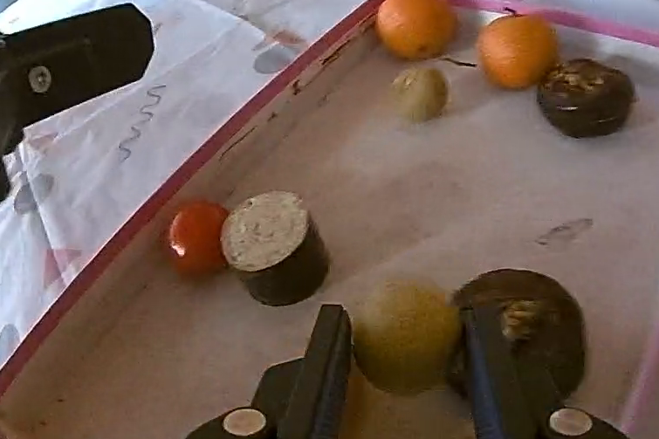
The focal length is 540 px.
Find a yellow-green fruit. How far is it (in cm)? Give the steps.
Position in the image: (405, 346)
Endpoints: (353, 338), (457, 338)
Apparent size = 457 - 353 = 104 px
True size ≈ 2.2 cm
Depth = focal length · true size / apparent size = 540 · 2.2 / 104 = 11.4 cm
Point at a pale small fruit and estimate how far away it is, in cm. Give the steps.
Position in the image: (420, 93)
Endpoints: (414, 66), (428, 121)
Apparent size = √((428 - 414)² + (121 - 66)²) = 57 px
True size ≈ 2.7 cm
Depth = focal length · true size / apparent size = 540 · 2.7 / 57 = 25.6 cm
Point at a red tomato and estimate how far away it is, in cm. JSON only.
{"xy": [197, 236], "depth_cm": 19.2}
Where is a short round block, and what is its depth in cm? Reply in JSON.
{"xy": [278, 246], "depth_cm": 17.9}
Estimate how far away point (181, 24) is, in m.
0.38
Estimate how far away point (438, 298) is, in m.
0.12
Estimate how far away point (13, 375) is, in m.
0.15
